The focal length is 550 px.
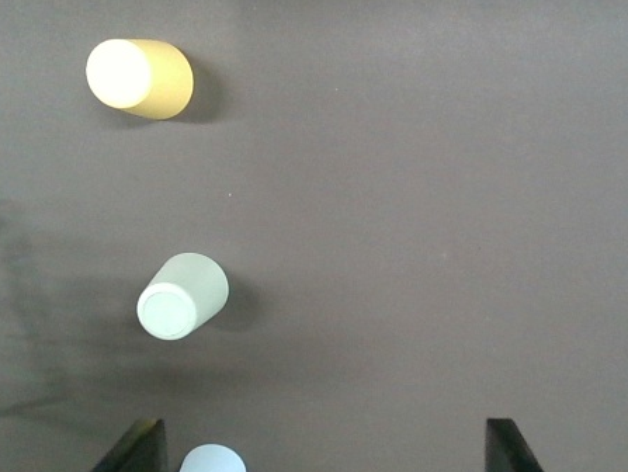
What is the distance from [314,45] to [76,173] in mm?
277

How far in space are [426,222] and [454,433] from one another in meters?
0.25

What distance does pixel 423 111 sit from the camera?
53.7cm

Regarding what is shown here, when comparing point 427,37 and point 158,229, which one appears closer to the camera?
point 427,37

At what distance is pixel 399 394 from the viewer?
0.60 metres

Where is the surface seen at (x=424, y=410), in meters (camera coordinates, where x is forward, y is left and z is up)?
(0.605, -0.126, -0.198)

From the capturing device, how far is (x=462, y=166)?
21.46 inches

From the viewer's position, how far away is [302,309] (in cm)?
59.1

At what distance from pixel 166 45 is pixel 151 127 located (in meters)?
0.08

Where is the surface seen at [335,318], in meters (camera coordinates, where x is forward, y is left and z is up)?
(0.590, -0.023, -0.089)

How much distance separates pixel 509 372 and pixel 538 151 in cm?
24.4

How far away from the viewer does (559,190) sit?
54.2 centimetres

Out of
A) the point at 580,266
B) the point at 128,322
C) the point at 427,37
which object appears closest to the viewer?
the point at 427,37

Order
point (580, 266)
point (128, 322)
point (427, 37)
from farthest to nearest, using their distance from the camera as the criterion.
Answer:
1. point (128, 322)
2. point (580, 266)
3. point (427, 37)

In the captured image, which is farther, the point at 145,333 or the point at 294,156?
the point at 145,333

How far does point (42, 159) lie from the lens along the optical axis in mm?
579

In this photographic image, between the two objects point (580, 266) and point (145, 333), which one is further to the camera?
point (145, 333)

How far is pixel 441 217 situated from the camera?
21.95 inches

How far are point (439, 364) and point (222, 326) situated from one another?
24.2cm

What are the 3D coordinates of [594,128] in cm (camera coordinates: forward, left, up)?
(52.7, -28.1, 10.8)

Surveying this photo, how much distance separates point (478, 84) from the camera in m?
0.53

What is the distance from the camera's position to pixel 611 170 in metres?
0.53

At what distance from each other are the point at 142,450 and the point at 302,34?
0.47 meters
